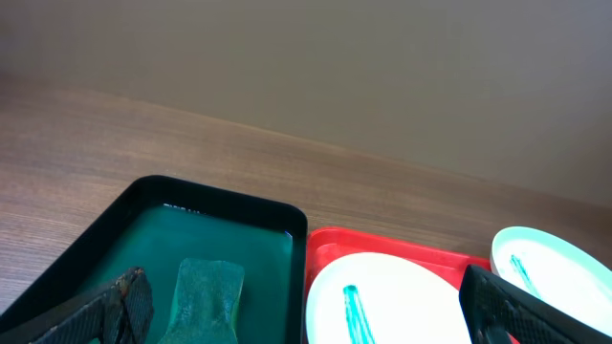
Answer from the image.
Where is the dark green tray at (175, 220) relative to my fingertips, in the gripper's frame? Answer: 0.142 m left, then 0.121 m down, then 0.207 m forward
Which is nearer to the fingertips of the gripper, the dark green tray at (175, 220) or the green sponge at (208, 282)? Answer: the green sponge
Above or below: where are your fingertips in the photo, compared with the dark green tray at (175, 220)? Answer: below
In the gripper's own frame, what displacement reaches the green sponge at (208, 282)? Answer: 0.079 m left, then 0.116 m down, then 0.114 m forward
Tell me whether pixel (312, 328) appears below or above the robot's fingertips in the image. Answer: below
